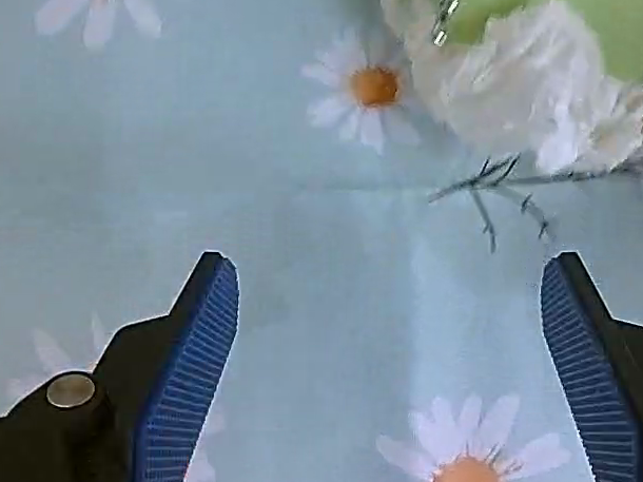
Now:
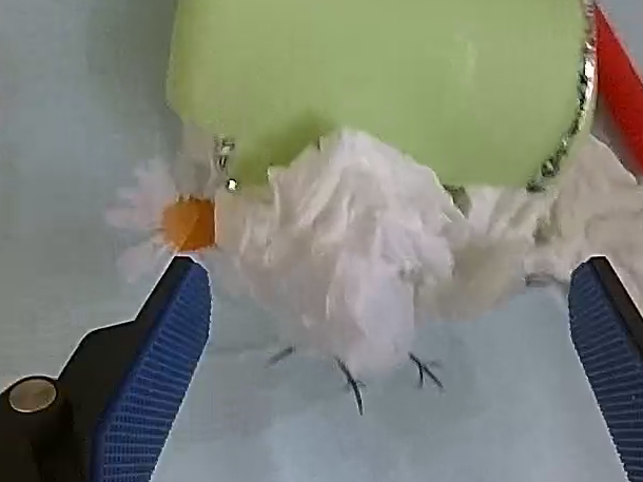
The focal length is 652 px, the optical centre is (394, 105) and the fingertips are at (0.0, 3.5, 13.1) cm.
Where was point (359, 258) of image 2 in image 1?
[561, 74]
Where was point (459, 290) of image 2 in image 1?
[592, 149]
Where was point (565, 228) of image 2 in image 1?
out of view
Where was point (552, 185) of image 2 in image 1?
out of view
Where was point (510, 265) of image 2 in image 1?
[625, 141]
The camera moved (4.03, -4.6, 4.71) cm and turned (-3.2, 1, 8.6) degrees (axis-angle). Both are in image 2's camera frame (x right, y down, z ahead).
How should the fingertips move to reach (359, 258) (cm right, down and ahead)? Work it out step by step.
Match in image 1: (561, 74)
Lens distortion: small
Without the rotation = (561, 74) rotated by (3.2, -1, -8.6) degrees = (541, 14)
Shift in y = 14 − 258 = -244 px
Pixels from centre = 14 − 105 = -91 px
Depth = (focal length × move down − pixels from centre × move ahead) / shift = (652 × (-4.6) − (-91) × 4.71) / (-244) = (-2999.2 − (-428.61)) / (-244) = -2570.59 / (-244) = 10.5 cm
Right of the camera = (x − centre x) × depth / focal length = (359 − 394) × 10.5 / 652 = -0.6 cm
Down from the camera = (y − centre y) × depth / focal length = (258 − 105) × 10.5 / 652 = 2.5 cm
From the fingertips = (right, down, depth) − fingertips = (-0.6, 2.5, 10.5) − (0.0, 3.5, 13.1) = (-0.6, -1.0, -2.6) cm
Would closing now pinch that exact spot? maybe
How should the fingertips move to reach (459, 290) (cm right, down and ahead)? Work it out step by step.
Match in image 1: (592, 149)
Lens distortion: small
Without the rotation = (592, 149) rotated by (3.2, -1, -8.6) degrees = (581, 83)
Shift in y = 83 − 290 = -207 px
Pixels from centre = 83 − 105 = -22 px
Depth = (focal length × move down − pixels from centre × move ahead) / shift = (652 × (-4.6) − (-22) × 4.71) / (-207) = (-2999.2 − (-103.62)) / (-207) = -2895.58 / (-207) = 14.0 cm
Right of the camera = (x − centre x) × depth / focal length = (459 − 394) × 14.0 / 652 = 1.4 cm
Down from the camera = (y − centre y) × depth / focal length = (290 − 105) × 14.0 / 652 = 4.0 cm
From the fingertips = (right, down, depth) − fingertips = (1.4, 4.0, 14.0) − (0.0, 3.5, 13.1) = (1.4, 0.5, 0.9) cm
Would closing now pinch that exact spot? maybe
